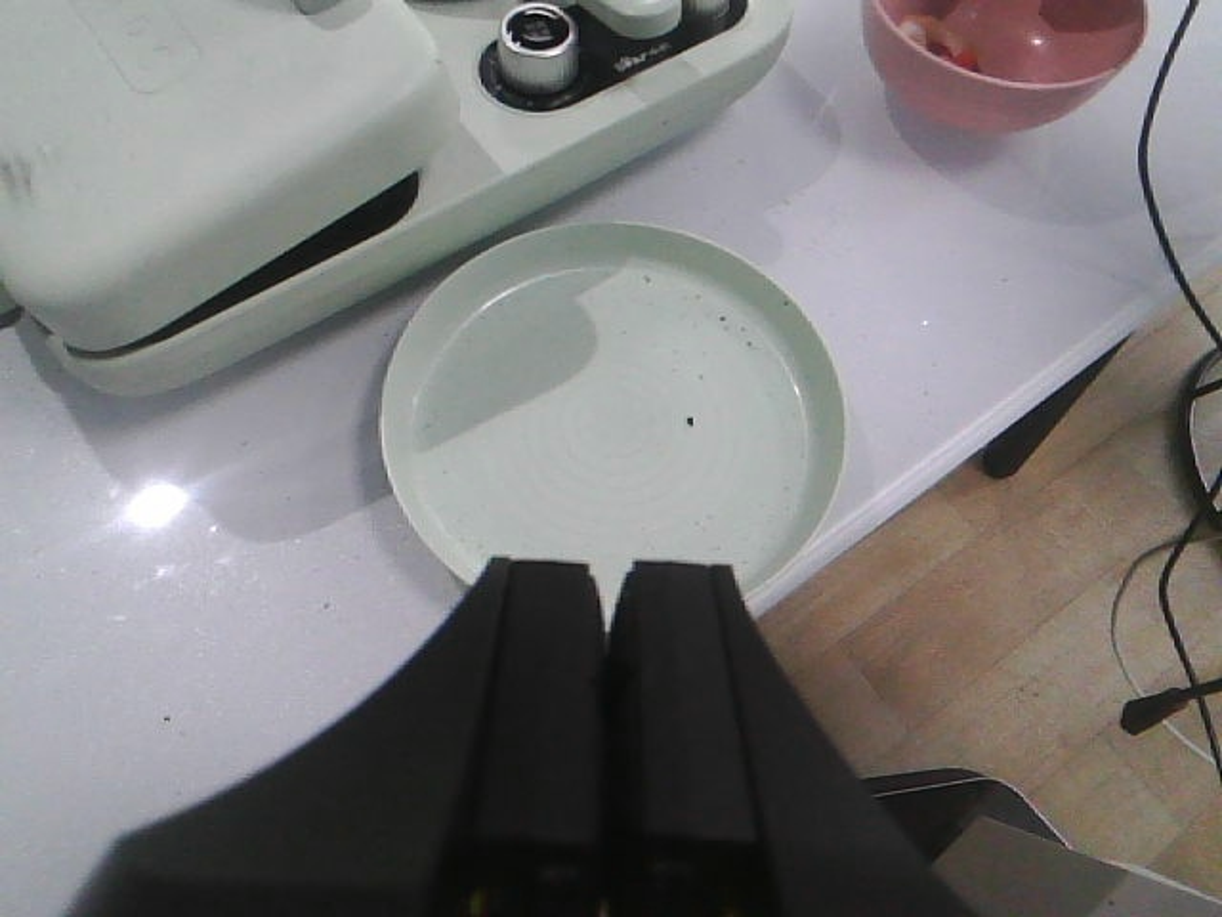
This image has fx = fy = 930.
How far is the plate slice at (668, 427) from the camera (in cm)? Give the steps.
Actual size: about 18.4 cm
Edge pixels: (388, 367), (840, 464)
Apparent size = sqrt((840 - 388)^2 + (464 - 367)^2) = 462 px
Depth = focal length * actual size / apparent size = 930 * 18.4 / 462 = 37.0 cm
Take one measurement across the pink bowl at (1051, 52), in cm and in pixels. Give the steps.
Actual size: about 11.1 cm
Edge pixels: (875, 66), (1121, 66)
Apparent size = 1121 - 875 = 246 px
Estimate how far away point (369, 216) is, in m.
0.36
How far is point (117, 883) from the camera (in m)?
0.06
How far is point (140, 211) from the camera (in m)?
0.30
